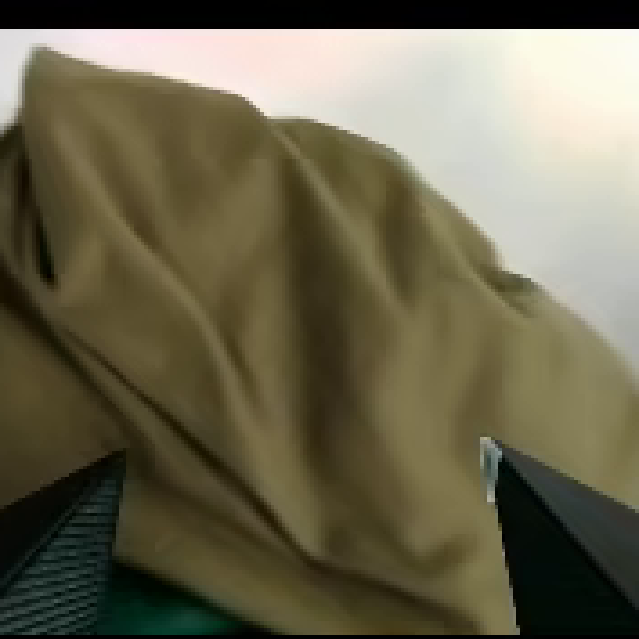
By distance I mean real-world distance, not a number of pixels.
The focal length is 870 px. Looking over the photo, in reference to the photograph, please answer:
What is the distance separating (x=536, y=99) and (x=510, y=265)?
0.068 m

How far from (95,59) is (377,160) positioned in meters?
0.105

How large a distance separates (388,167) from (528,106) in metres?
0.075

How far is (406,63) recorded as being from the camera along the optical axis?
0.334m

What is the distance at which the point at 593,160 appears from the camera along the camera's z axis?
1.219ft

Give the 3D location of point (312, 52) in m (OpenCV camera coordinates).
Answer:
(-0.003, -0.097, 0.319)

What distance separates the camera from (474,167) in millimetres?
348

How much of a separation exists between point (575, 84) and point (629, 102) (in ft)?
0.097

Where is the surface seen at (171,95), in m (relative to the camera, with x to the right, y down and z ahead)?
(-0.049, -0.075, 0.291)

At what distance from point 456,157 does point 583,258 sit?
0.074 metres

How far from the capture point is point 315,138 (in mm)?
315

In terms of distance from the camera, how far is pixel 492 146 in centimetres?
35.1

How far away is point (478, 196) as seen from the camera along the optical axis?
349mm

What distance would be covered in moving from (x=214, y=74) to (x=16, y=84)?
0.219 feet

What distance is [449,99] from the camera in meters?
0.342

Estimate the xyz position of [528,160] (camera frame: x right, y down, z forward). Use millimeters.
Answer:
(85, -65, 358)

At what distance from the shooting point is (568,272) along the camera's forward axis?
14.51 inches

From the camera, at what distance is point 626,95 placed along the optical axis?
0.376 metres
